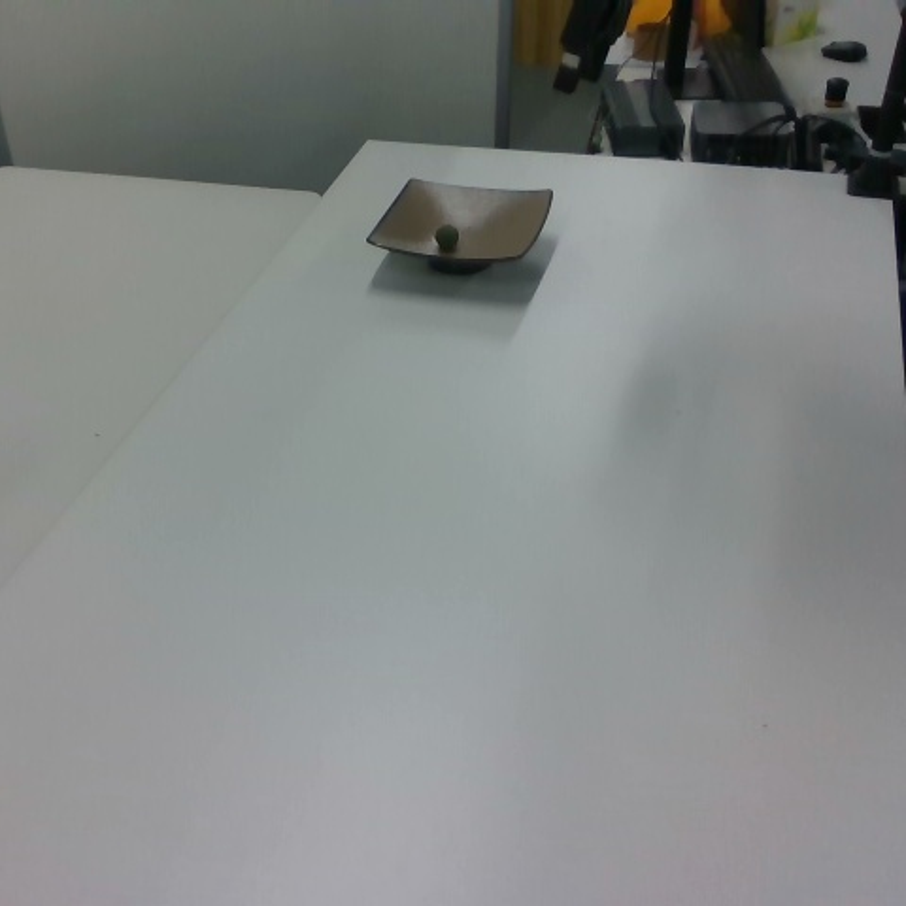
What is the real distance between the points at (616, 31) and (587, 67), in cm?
4.9
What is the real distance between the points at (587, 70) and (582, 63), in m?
0.097
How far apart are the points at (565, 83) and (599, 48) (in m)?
0.102
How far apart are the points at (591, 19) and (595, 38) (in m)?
0.036
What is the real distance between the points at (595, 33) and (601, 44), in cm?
9.2
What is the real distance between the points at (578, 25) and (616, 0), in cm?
4.3
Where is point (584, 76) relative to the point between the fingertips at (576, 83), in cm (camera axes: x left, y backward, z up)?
-1.6, -3.5, 1.9
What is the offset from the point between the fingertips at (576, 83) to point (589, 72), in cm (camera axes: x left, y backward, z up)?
-2.1, -3.1, 2.2
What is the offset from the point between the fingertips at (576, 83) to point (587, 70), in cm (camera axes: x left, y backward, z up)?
-1.9, -3.1, 2.4
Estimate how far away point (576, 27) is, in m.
1.122
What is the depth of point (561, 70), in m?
1.133
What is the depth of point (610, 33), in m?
1.184
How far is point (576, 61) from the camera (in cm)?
112.2
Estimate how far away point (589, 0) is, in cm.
108.3
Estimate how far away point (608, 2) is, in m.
1.108
